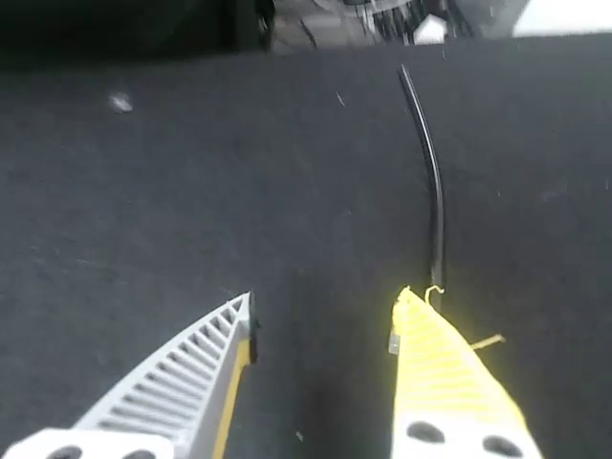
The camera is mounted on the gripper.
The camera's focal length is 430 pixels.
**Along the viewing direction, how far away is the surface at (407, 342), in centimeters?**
I'd estimate 10.4 cm.

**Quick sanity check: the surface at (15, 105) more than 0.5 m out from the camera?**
No.

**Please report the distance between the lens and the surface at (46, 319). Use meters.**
The camera is 0.162 m from the surface at (46, 319).

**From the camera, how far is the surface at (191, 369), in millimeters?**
Roughly 95 mm from the viewpoint.

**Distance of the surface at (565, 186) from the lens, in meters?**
Close to 0.195 m.

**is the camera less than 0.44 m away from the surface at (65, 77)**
Yes.

